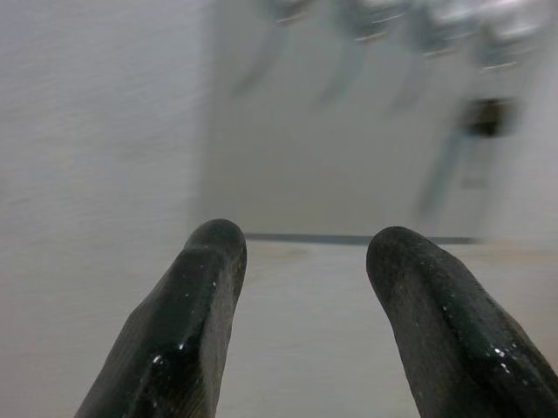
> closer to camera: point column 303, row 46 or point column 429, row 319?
point column 429, row 319
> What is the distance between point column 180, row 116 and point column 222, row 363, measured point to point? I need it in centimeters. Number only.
20.4
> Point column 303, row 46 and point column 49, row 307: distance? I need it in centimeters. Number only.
27.6
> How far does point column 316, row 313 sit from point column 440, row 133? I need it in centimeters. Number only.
20.2
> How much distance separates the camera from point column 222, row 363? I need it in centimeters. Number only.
7.7
